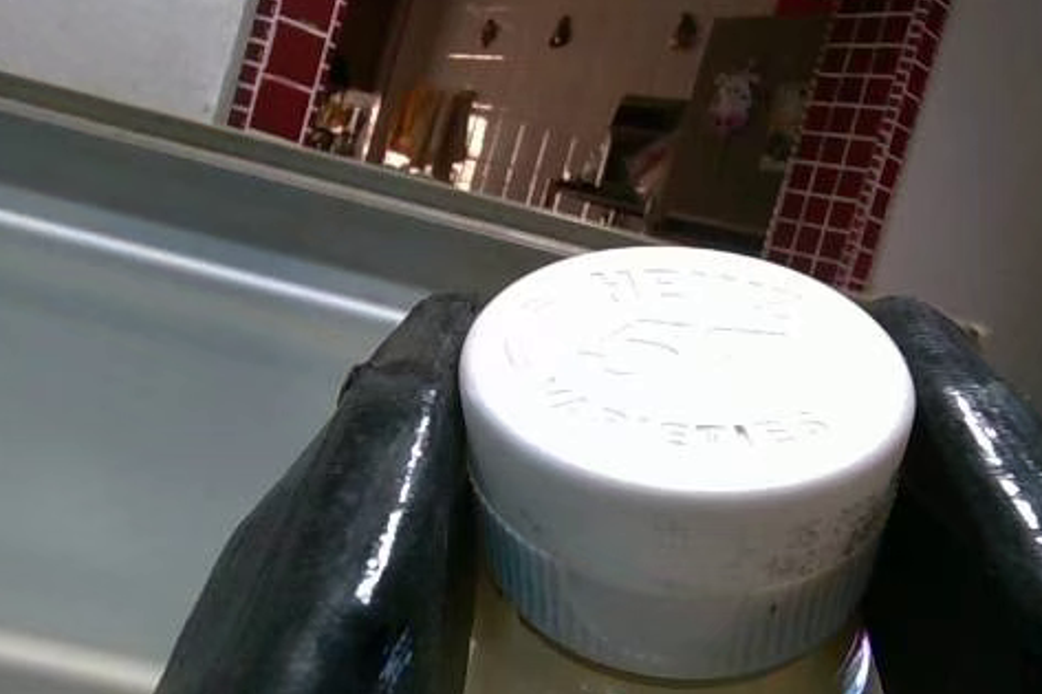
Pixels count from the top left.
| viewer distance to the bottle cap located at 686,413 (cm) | 7 |
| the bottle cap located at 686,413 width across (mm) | 32 |
